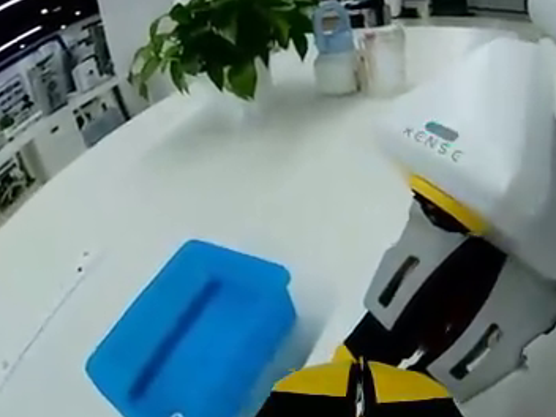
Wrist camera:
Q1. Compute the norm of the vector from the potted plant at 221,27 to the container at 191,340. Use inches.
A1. ~18.2 inches

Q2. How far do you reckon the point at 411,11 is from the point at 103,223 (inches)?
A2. ~215.3 inches

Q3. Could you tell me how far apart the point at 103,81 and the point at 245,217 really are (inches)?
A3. ~112.8 inches

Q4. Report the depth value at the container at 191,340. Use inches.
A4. ~11.5 inches

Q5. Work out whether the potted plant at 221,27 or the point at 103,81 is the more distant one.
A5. the point at 103,81

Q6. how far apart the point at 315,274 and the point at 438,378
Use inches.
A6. ~8.2 inches

